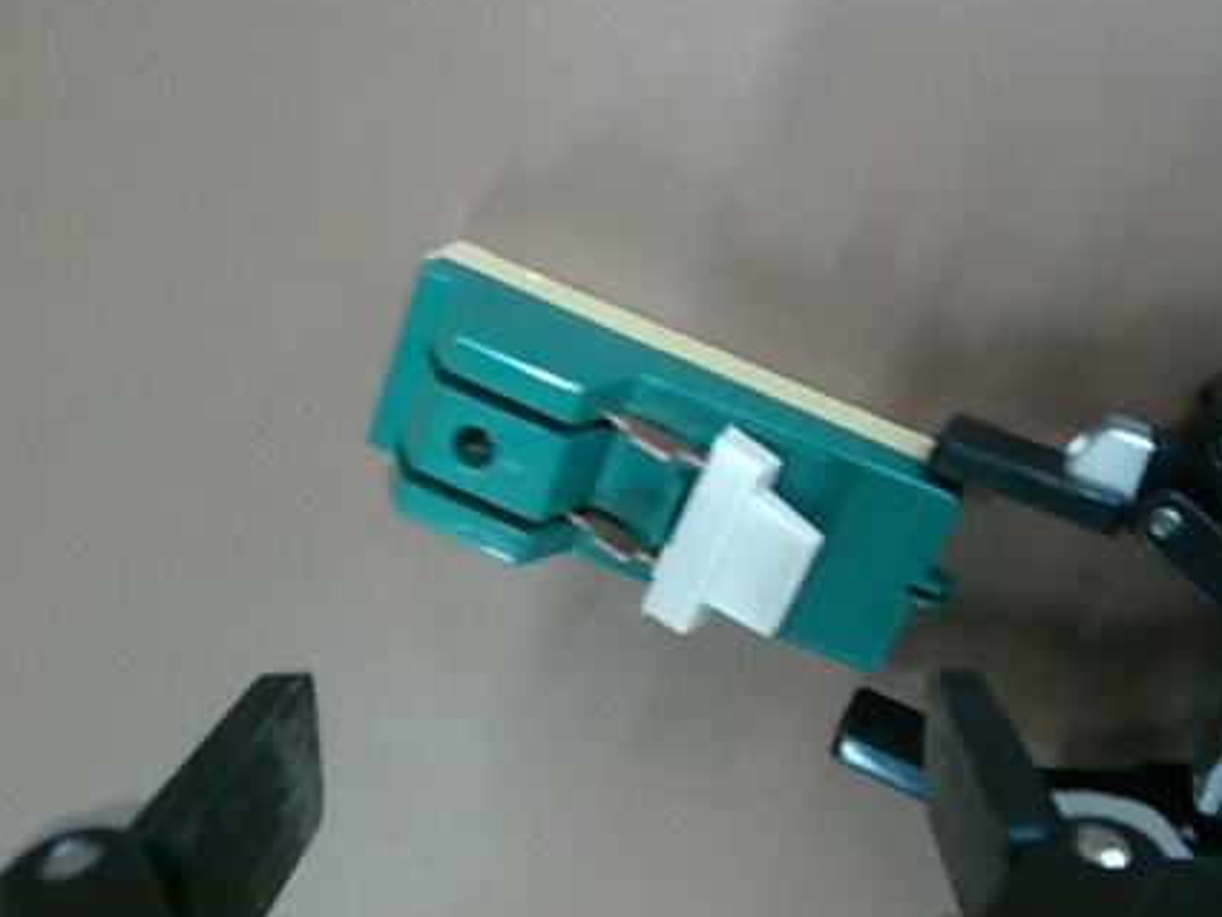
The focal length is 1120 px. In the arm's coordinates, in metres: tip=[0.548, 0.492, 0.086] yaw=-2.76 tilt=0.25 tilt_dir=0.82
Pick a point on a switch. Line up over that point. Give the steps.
Switch: at (662, 467)
Going straight down, the gripper lands at: (687, 578)
Gap right in the picture ≈ -0.008 m
Gap up in the picture ≈ 0.016 m
Picture right, in the arm's axes = (cos(yaw), sin(yaw)) = (cos(-2.76), sin(-2.76)) = (-0.928, -0.372)
Picture up, in the arm's axes = (-sin(yaw), cos(yaw)) = (0.372, -0.928)
Move = gap right × picture right + gap up × picture up = -0.008 × (-0.928, -0.372) + 0.016 × (0.372, -0.928) = (0.013, -0.012) m
Target = tip + move = (0.548, 0.492) + (0.013, -0.012) = (0.561, 0.480) m
Length of the move = √(0.013² + (-0.012)²) = 0.018 m
Lined up before the move (within 0.02 m)? 0.018 < 0.02, so yes
